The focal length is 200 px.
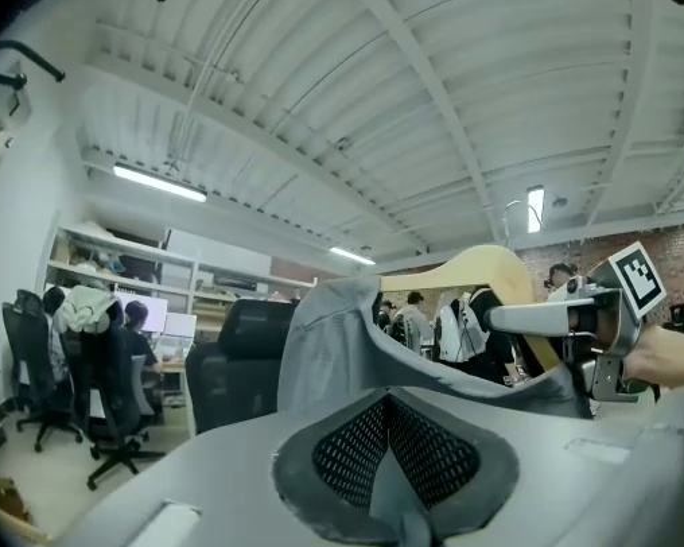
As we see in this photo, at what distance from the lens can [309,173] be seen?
209.8 cm

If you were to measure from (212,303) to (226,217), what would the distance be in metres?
1.476

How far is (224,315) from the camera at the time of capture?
8.481ft

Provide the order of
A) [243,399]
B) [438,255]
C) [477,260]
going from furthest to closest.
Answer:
[438,255] > [243,399] > [477,260]

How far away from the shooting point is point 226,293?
2.726 m

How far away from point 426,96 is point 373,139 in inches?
25.10

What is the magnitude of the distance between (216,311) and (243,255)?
1862mm

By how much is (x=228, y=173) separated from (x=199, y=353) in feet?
8.565

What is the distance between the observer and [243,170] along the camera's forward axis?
2318mm

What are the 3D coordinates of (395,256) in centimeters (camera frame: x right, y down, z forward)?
(123.6, -40.3, 465.3)

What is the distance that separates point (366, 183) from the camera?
2.431 meters

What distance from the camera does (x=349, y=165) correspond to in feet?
7.057

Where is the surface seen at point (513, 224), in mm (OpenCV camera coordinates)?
(2777, -858, 2594)

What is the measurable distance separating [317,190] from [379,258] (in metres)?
2.615

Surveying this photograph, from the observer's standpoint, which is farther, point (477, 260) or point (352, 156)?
point (352, 156)

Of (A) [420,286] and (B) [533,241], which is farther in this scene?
(B) [533,241]

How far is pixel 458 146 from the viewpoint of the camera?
1.483m

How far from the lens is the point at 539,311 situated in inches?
4.98

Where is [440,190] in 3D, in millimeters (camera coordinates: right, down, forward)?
(1242, -1094, 2332)

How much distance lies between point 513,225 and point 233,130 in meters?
3.975

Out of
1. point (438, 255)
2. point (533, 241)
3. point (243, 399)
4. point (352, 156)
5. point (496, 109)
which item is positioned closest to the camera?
point (243, 399)

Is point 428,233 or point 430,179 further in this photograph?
point 428,233

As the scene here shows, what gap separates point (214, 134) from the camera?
1770mm
